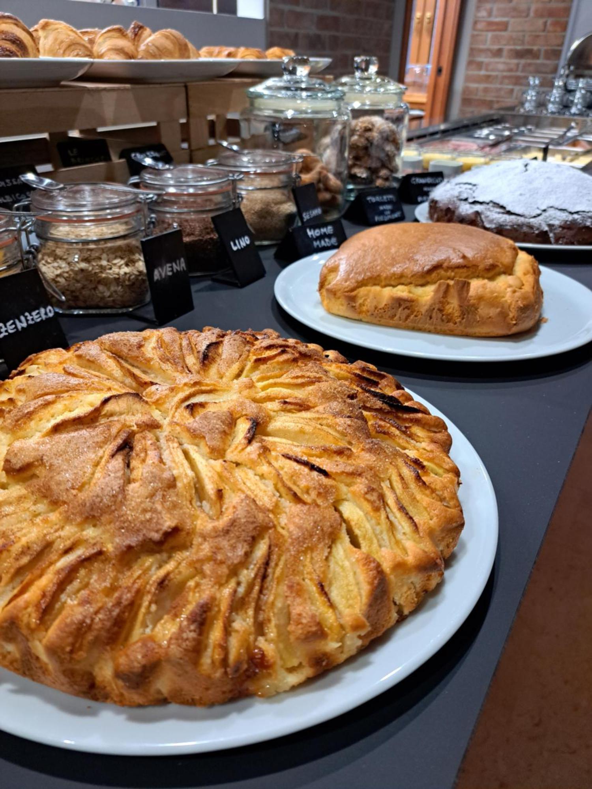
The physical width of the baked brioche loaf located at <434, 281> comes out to 9.9 cm.
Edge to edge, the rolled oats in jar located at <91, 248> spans 10.1 cm.
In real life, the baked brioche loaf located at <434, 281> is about 20.3 cm long.
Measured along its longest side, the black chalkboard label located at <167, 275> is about 8.2 cm.
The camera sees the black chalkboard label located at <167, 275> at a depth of 80.3 cm.
